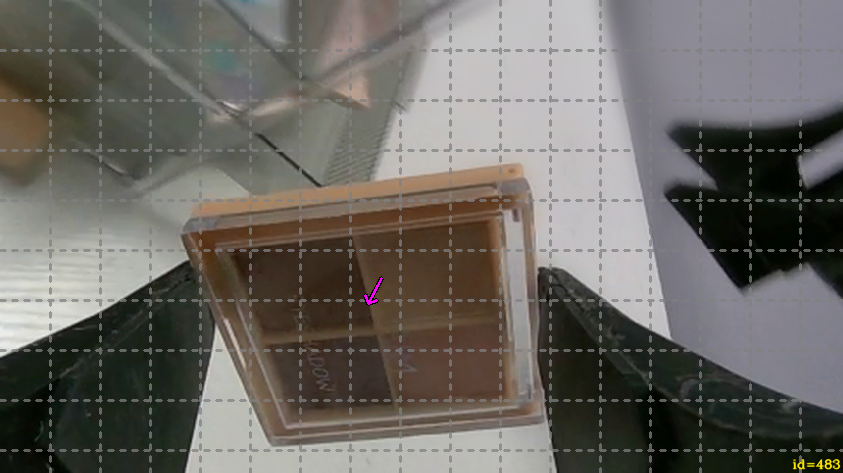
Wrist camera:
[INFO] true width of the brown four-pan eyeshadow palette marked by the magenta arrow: 7 centimetres
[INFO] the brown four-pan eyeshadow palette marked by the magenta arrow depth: 14 centimetres
